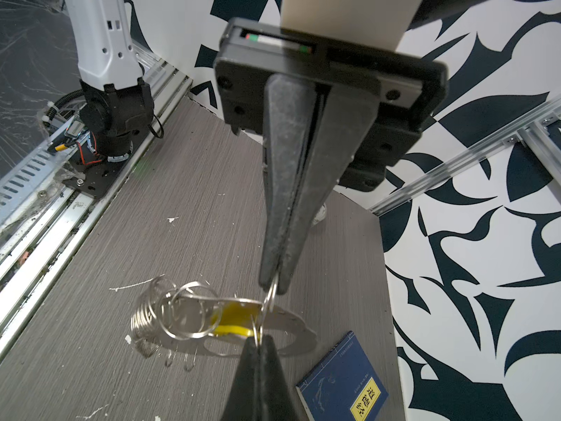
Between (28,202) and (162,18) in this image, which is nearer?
(28,202)

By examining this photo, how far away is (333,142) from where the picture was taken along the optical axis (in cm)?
9.2

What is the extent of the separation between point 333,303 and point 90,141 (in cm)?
57.5

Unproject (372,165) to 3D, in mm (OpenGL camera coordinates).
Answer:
(52, 24, -142)

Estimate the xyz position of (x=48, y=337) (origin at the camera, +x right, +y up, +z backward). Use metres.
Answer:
(-0.290, -0.149, -0.267)

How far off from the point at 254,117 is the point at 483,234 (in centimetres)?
69.5

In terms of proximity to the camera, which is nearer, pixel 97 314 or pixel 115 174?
pixel 97 314

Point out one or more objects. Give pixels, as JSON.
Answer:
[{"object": "small silver ring", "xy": [268, 304]}, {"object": "yellow tag", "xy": [232, 318]}]

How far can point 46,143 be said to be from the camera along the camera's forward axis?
355mm

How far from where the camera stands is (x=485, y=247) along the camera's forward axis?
1.941 feet

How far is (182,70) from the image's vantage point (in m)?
0.619

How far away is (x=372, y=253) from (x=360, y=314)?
0.662 ft

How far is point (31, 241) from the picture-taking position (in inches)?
11.64

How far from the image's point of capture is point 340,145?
0.303 ft

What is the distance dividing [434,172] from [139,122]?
2.598ft

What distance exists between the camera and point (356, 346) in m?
0.527

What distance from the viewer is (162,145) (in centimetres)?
48.4
